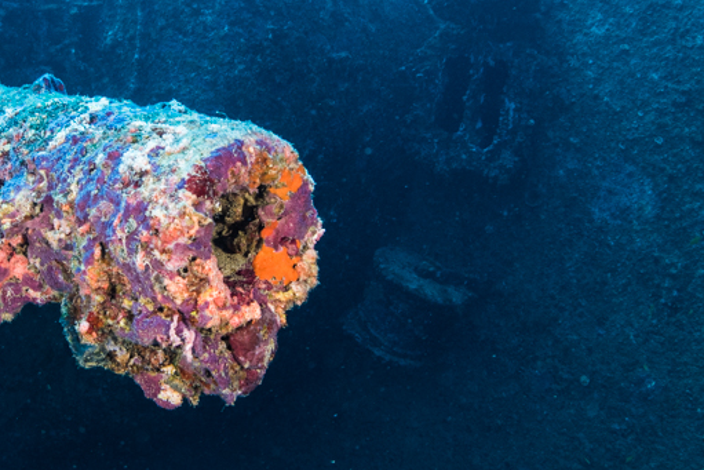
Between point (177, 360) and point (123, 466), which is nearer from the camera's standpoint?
point (177, 360)

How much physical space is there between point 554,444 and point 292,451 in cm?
175

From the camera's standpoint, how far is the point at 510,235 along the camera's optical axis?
4.98 m

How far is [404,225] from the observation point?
5.25 m

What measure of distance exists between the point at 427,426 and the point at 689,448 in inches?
56.9

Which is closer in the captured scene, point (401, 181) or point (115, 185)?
point (115, 185)

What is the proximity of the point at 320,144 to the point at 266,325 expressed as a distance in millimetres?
3441

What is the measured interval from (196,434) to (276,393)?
2.15ft

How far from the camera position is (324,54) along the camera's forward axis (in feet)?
15.4

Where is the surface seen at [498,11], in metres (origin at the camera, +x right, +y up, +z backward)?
(0.93, 1.51, -4.83)

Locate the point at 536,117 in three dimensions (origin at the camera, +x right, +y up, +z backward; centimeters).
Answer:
(116, 80, -490)

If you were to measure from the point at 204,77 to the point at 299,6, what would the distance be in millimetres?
865

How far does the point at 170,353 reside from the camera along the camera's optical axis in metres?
1.32

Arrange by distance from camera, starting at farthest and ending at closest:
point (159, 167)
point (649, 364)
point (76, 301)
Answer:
point (649, 364) → point (76, 301) → point (159, 167)

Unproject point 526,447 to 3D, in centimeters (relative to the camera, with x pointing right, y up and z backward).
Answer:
(100, -126, -476)

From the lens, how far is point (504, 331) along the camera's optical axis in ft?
16.0

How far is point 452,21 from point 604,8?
1037mm

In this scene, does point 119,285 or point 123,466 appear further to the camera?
point 123,466

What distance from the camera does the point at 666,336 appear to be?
4.51 m

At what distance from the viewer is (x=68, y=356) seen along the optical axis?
4034mm

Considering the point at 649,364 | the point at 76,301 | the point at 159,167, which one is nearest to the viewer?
the point at 159,167

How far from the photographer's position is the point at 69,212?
1328 mm

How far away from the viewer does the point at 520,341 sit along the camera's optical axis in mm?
4833
